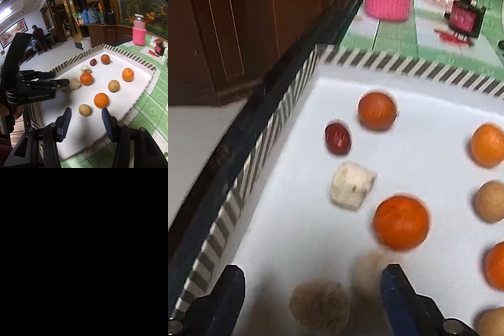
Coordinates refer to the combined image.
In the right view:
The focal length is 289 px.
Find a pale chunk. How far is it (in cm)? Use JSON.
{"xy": [352, 185], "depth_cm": 16.5}
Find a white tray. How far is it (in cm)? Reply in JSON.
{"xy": [447, 283], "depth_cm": 14.8}
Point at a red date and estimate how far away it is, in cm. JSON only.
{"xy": [338, 138], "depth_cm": 20.2}
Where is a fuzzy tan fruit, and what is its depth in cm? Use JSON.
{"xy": [320, 309], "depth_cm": 12.9}
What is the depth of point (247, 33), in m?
1.268
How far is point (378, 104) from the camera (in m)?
0.206
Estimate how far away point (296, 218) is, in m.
0.177
